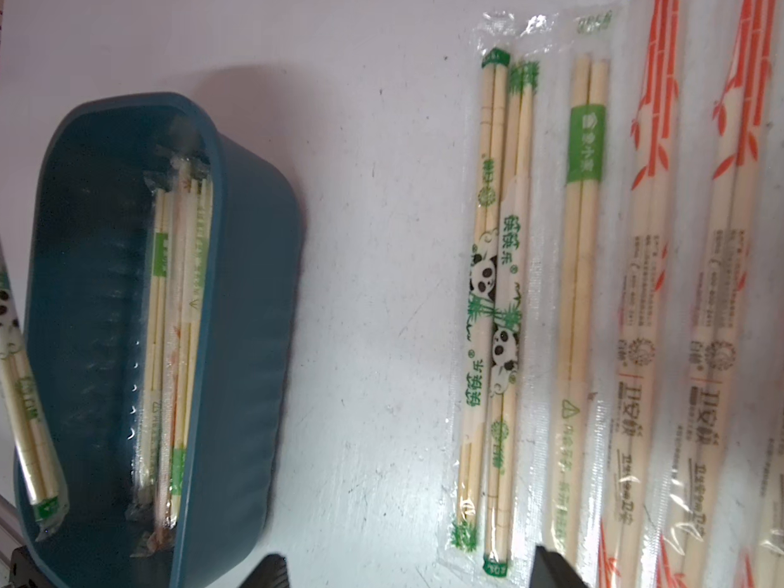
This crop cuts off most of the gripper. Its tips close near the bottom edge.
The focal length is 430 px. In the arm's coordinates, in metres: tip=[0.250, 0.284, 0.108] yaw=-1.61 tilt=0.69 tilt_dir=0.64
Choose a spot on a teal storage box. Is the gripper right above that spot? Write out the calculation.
Teal storage box: at (116, 139)
Going straight down, the gripper lands at: (526, 476)
Error right in the image ≈ -0.218 m
Error up in the image ≈ 0.161 m
Image right, in the arm's axes = (cos(yaw), sin(yaw)) = (cos(-1.61), sin(-1.61)) = (-0.039, -0.999)
Image up, in the arm's axes = (-sin(yaw), cos(yaw)) = (0.999, -0.039)
Move = error right · image right + error up · image up = -0.218 · (-0.039, -0.999) + 0.161 · (0.999, -0.039) = (0.169, 0.212) m
Goal = tip + move = (0.250, 0.284) + (0.169, 0.212) = (0.419, 0.496) m
Length of the move = √(0.169² + 0.212²) = 0.271 m
Lined up (within 0.02 m)? 0.271 ≥ 0.02, so no
